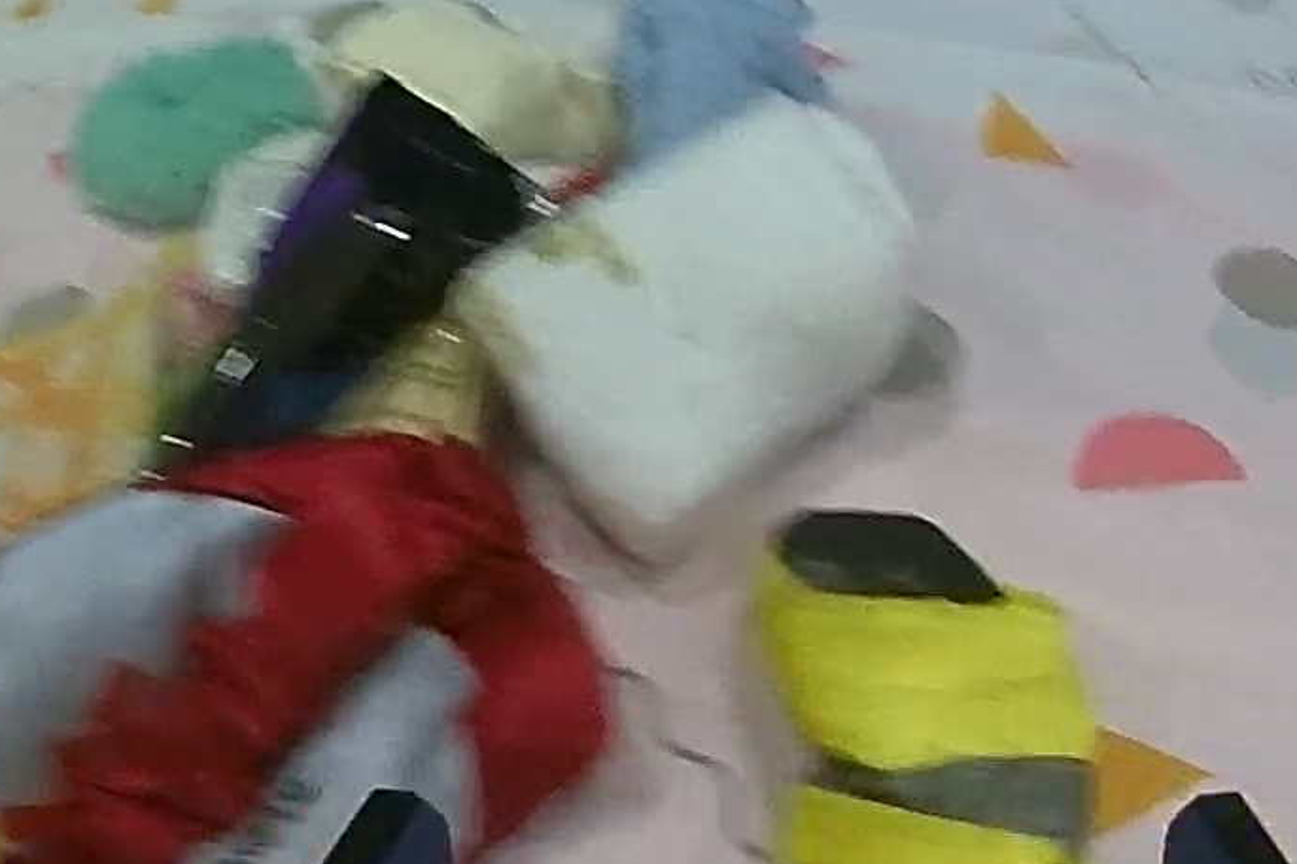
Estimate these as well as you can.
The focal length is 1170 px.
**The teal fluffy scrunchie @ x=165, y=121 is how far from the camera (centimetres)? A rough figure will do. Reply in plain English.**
The teal fluffy scrunchie @ x=165, y=121 has a depth from the camera of 29 centimetres.

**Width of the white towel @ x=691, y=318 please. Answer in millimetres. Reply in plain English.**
Width-wise, the white towel @ x=691, y=318 comes in at 81 millimetres.

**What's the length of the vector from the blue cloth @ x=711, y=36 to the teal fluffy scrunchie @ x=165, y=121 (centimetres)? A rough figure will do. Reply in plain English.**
The distance of the blue cloth @ x=711, y=36 from the teal fluffy scrunchie @ x=165, y=121 is about 17 centimetres.

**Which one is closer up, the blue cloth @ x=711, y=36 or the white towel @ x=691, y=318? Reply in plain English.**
Comparing the blue cloth @ x=711, y=36 with the white towel @ x=691, y=318, the nearer to the camera is the white towel.

